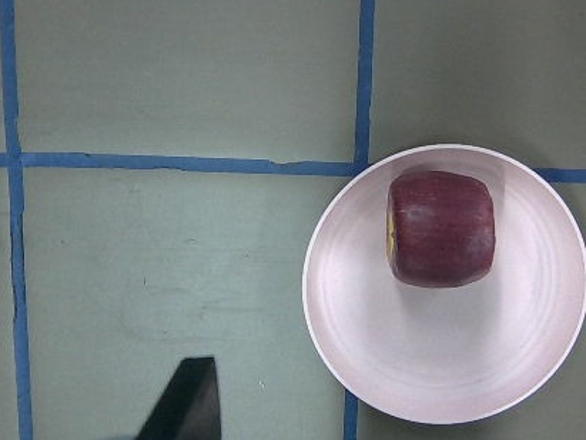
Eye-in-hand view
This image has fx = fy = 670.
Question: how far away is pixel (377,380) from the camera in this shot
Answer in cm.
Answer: 48.1 cm, roughly.

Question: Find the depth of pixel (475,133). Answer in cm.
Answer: Maybe 45.4 cm.

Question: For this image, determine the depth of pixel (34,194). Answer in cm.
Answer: I'd estimate 48.6 cm.

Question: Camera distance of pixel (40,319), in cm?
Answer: Depth: 50.3 cm.

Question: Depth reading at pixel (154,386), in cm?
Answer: I'd say 50.6 cm.

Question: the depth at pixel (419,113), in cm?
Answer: It's about 45.5 cm away.

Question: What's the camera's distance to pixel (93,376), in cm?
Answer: About 50.8 cm from the camera.

